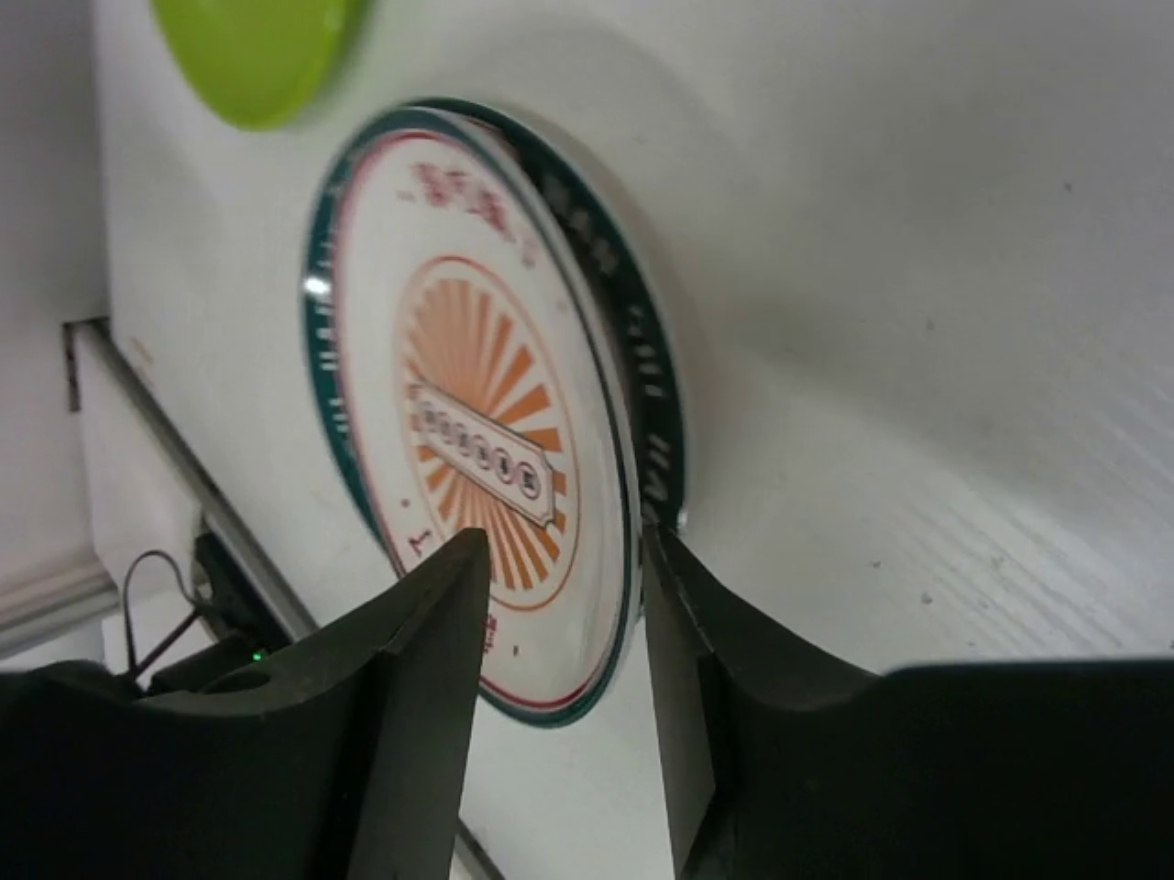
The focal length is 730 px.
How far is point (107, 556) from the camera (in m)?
0.682
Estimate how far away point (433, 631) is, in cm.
9.7
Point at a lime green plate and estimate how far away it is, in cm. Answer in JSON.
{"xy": [254, 55], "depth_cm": 26.8}
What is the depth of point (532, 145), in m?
0.180
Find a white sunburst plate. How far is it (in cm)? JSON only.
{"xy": [466, 380], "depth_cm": 22.4}
